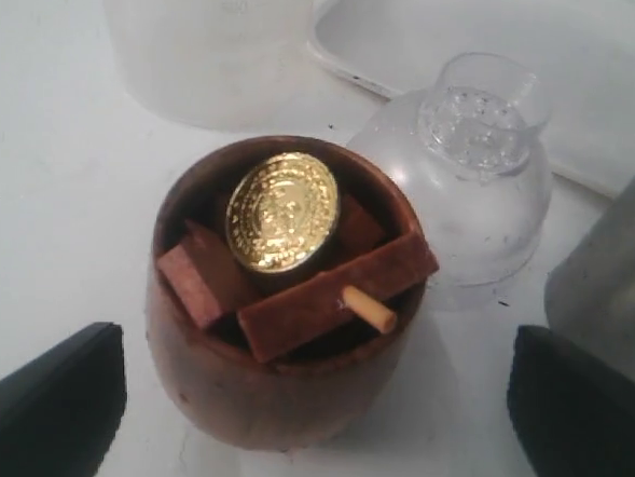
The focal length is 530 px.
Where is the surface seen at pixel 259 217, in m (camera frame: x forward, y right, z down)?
(0.122, -0.013, -0.005)

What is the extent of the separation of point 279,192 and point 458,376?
11.3cm

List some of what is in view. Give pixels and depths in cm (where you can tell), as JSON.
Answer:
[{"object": "gold coin", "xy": [284, 210], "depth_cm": 12.3}, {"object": "brown cup", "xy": [203, 375]}]

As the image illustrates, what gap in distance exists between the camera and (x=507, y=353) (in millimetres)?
207

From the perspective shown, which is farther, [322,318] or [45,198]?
[45,198]

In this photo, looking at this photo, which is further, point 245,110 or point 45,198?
point 245,110

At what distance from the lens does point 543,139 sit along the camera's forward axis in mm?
278

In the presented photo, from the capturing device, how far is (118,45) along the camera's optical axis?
22.9 cm

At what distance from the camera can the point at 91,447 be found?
10.5cm

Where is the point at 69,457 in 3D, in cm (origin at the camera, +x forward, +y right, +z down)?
(9.7, -4.4, 3.9)

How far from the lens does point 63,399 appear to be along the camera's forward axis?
9.3cm

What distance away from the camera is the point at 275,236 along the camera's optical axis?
119mm

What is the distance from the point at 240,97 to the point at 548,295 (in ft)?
0.507

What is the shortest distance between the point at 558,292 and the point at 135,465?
161mm

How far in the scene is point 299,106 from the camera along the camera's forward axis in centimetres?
26.2

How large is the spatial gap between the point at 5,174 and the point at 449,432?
0.647 ft

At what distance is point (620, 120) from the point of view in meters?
0.296

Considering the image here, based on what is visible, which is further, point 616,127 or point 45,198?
point 616,127
